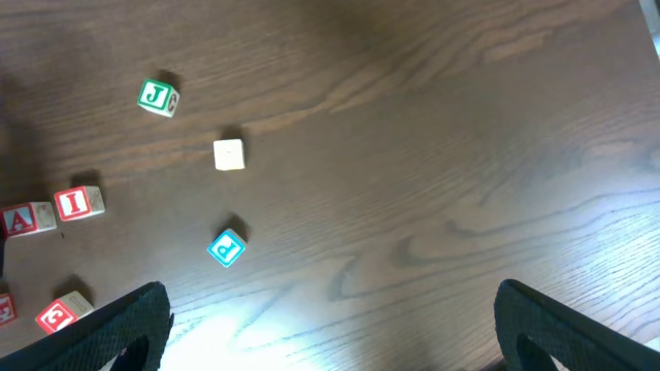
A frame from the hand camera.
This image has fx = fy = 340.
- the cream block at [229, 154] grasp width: 33 mm
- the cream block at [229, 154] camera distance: 371 mm
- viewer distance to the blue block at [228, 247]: 367 mm
